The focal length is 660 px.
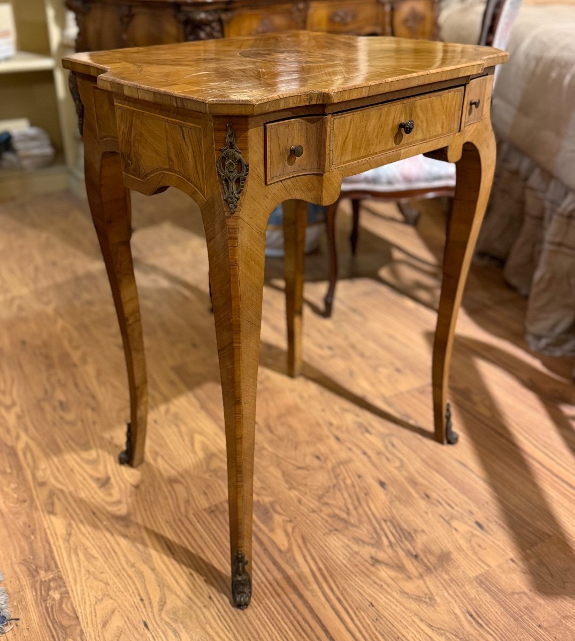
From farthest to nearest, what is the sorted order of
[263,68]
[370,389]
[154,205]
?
[154,205] → [370,389] → [263,68]

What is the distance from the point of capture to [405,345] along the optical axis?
180 centimetres

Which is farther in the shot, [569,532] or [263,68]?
[569,532]

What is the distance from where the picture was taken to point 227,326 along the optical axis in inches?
34.8

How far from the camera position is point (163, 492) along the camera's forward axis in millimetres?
1295

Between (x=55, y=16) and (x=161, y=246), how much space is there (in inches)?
43.4

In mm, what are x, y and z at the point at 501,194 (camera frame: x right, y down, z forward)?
(704, -414, 2166)

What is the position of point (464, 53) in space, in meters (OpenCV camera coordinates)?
(0.29, -0.44, 1.09)

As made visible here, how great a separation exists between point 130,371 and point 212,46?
62 cm

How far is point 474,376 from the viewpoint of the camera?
1654mm

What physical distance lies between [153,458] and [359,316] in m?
0.81

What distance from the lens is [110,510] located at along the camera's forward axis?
4.09ft

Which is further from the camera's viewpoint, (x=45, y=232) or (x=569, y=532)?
(x=45, y=232)

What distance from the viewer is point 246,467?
0.99 meters

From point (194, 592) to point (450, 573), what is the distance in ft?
1.41

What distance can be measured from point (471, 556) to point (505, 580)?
0.07 meters

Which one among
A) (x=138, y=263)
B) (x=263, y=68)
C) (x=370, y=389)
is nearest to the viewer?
(x=263, y=68)

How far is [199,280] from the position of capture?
2180 millimetres

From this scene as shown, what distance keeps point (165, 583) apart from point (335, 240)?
1.05 meters

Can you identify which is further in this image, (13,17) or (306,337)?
(13,17)

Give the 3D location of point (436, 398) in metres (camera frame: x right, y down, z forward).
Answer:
(0.32, 0.17, 1.39)

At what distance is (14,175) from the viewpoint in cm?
292

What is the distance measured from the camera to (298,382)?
1646 mm
